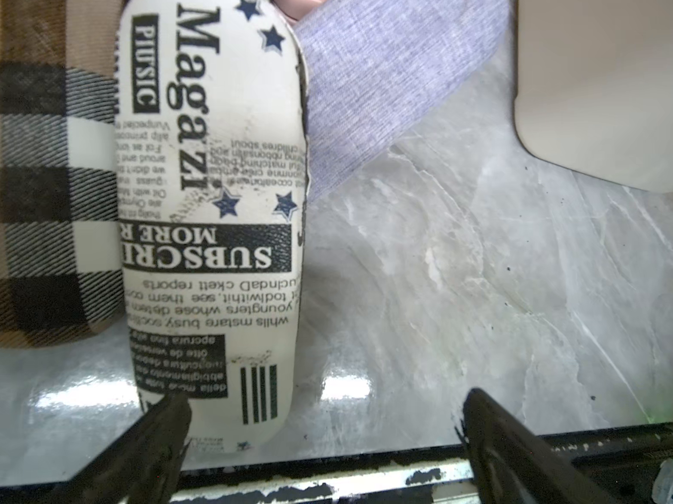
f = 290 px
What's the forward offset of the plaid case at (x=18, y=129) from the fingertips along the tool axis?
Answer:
approximately 1.4 in
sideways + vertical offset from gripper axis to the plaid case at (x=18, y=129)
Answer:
left 3.9 in / up 3.0 in
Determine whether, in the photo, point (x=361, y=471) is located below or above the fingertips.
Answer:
below
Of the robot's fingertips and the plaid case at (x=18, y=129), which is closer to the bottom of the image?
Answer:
the robot's fingertips
